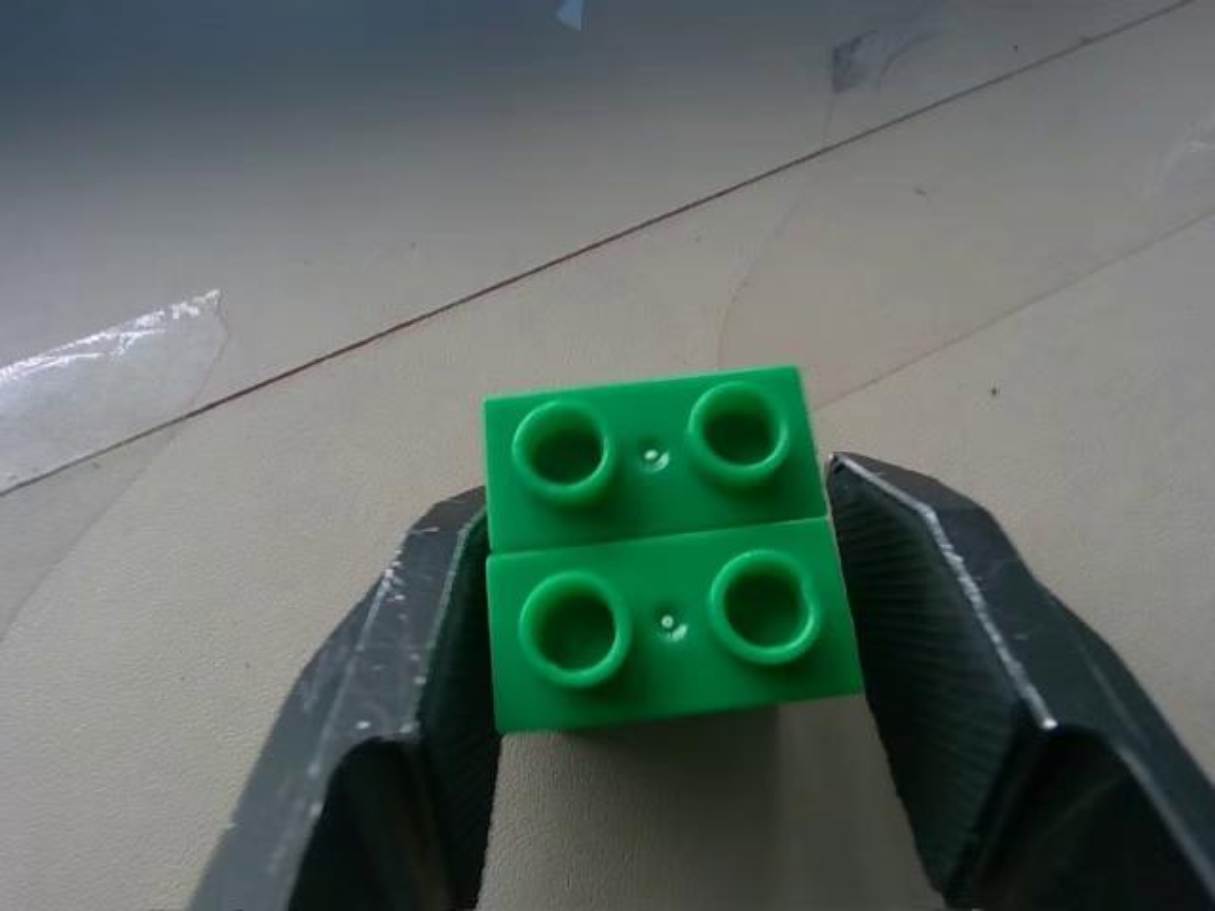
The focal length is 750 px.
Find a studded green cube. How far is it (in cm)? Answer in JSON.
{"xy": [665, 579], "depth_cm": 7.8}
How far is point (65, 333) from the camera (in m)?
0.129
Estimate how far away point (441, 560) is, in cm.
7.8
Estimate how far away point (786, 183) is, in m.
0.147
